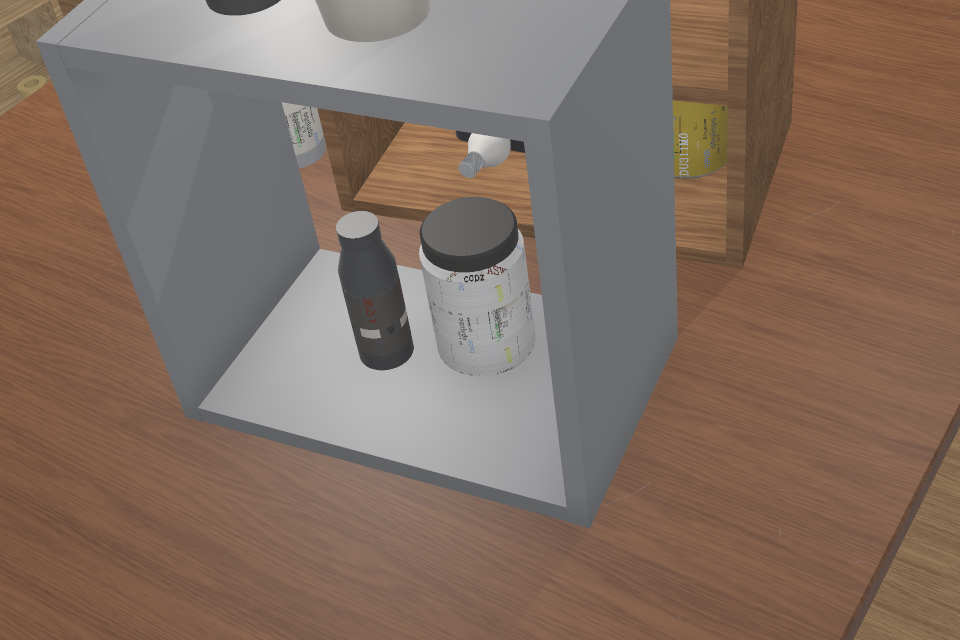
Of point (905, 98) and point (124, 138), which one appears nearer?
point (124, 138)

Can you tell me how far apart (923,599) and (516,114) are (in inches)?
47.22

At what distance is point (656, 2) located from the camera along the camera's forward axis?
0.782 metres

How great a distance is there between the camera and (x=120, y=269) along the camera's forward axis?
45.01 inches

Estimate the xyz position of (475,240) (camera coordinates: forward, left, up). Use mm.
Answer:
(905, 3, 54)

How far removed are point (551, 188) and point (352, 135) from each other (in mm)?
476

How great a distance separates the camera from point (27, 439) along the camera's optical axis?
1.006 meters

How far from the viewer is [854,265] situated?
103.7 cm

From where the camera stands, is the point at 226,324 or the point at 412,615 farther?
the point at 226,324

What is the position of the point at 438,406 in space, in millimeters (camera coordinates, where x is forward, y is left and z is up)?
(959, 30, -63)

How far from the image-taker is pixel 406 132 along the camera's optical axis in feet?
3.999

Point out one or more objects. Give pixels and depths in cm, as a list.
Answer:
- jar (477, 286): 90.7 cm

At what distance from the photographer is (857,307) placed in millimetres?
1003

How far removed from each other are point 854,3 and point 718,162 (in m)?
0.321

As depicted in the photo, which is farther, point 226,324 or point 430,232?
point 226,324

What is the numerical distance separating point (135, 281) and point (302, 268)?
203mm

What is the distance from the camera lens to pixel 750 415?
937mm

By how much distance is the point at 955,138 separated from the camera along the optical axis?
3.734ft
